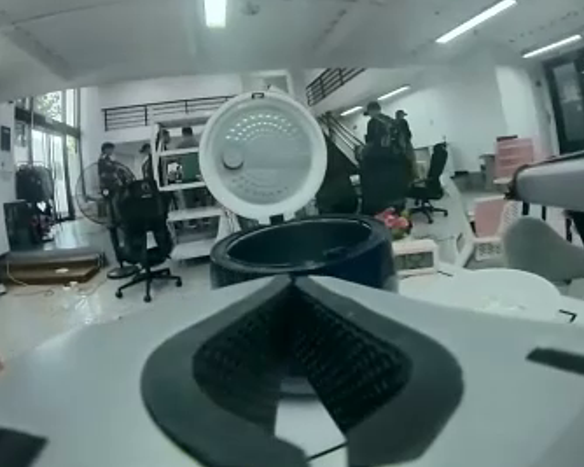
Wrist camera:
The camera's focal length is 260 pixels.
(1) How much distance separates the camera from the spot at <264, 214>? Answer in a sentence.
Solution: Relative to the camera, the spot at <264, 214> sits at a depth of 53 centimetres.
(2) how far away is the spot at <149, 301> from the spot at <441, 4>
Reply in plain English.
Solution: Straight-line distance, the spot at <441, 4> to the spot at <149, 301>: 481 centimetres.
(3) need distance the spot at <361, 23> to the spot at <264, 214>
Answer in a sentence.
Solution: The segment joining the spot at <361, 23> and the spot at <264, 214> has a length of 361 centimetres.
